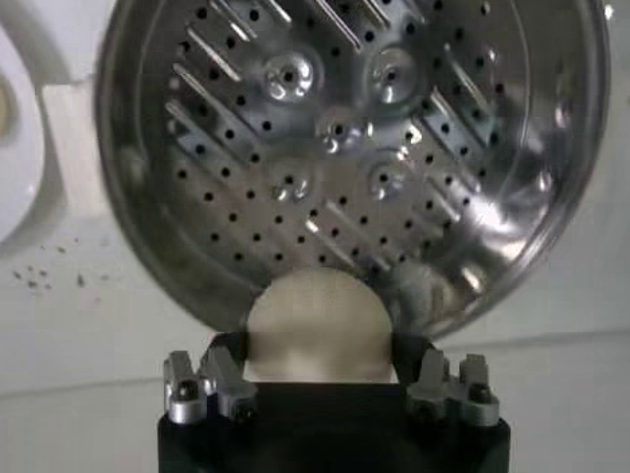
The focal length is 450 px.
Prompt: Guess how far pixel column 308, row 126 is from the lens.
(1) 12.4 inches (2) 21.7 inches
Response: 1

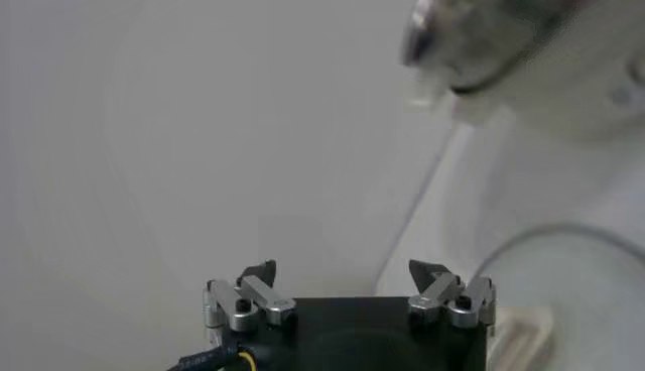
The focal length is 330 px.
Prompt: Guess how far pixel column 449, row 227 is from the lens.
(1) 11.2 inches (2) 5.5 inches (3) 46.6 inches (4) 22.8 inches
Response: 4

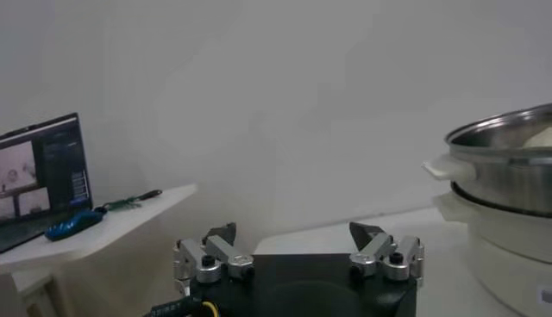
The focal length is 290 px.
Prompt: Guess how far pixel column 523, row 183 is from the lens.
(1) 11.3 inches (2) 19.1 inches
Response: 1

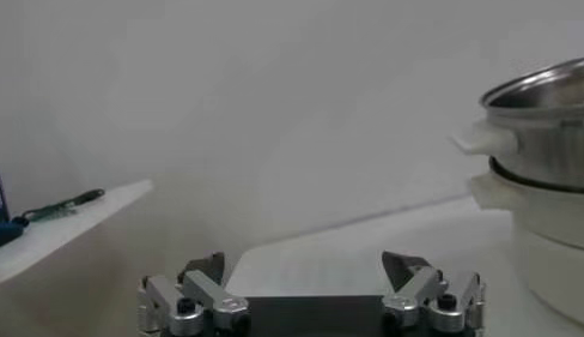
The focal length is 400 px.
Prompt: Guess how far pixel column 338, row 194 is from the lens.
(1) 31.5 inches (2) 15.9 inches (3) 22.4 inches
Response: 1

